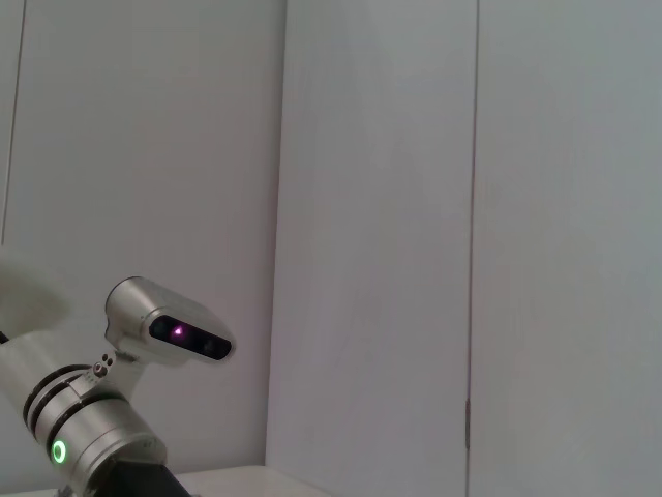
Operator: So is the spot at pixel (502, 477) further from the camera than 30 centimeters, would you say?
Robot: Yes
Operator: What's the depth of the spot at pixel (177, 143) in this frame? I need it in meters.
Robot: 0.853 meters
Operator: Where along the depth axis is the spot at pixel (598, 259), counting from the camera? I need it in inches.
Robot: 21.5 inches
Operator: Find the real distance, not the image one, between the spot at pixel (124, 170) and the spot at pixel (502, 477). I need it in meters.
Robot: 0.575 meters
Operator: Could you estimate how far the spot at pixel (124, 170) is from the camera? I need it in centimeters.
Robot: 81.0 centimeters
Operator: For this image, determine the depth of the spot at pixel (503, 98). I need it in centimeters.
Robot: 63.9 centimeters
